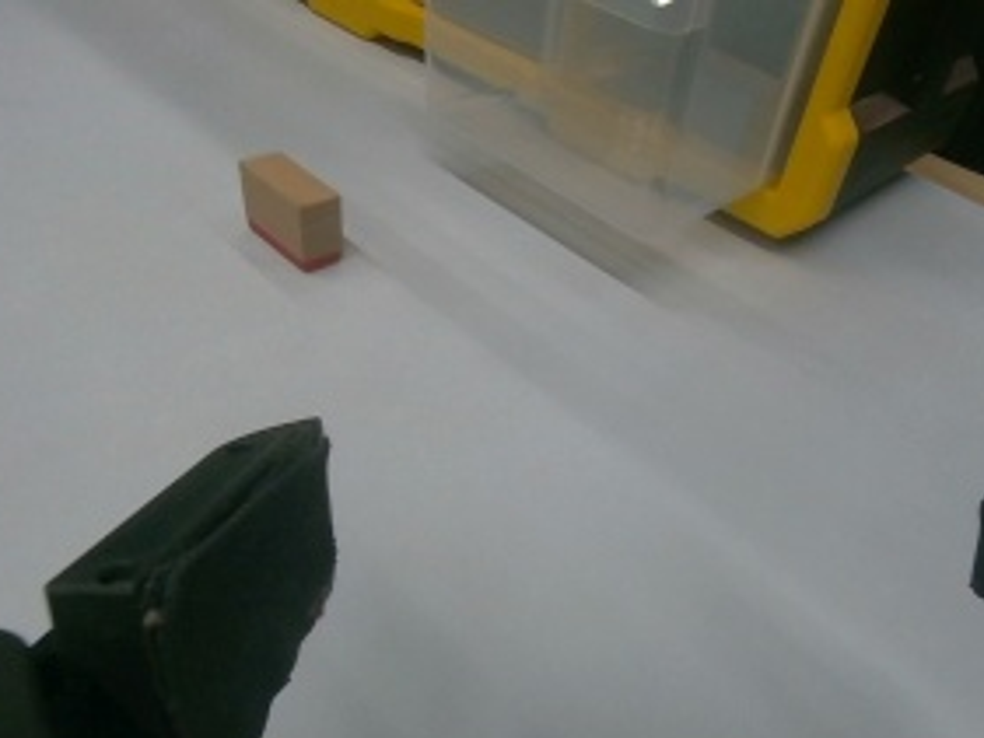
the block located at (292, 201) end-to-end length: 3.8 centimeters
the block located at (292, 201) observed depth: 23.0 centimeters
